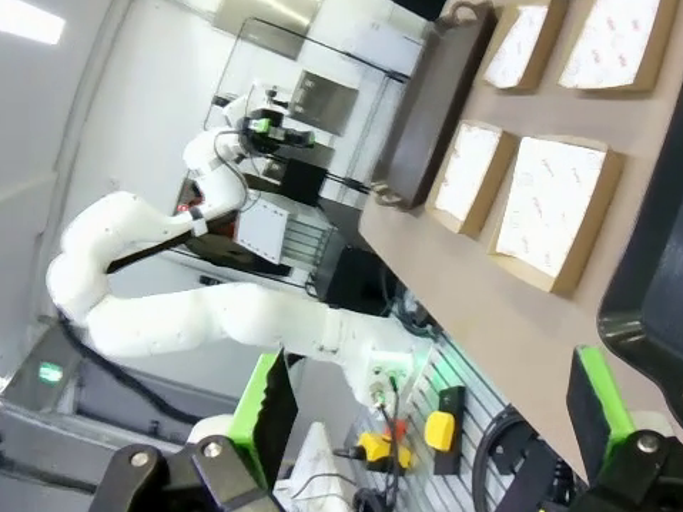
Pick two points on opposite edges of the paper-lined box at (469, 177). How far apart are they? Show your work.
Actual size ≈ 14.6 cm
Edge pixels: (448, 227), (492, 127)
Size in pixels = √((492 - 448)² + (227 - 127)²) = 109 px
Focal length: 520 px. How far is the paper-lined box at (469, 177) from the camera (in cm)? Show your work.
Distance from the camera = focal length × actual size / size in pixels = 520 × 14.6 / 109 = 69.7 cm
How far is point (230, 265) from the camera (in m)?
3.816
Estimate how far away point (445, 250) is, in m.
0.730
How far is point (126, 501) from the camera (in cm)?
8.7
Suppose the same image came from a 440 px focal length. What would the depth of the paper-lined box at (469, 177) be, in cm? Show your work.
Distance from the camera = focal length × actual size / size in pixels = 440 × 14.6 / 109 = 58.9 cm
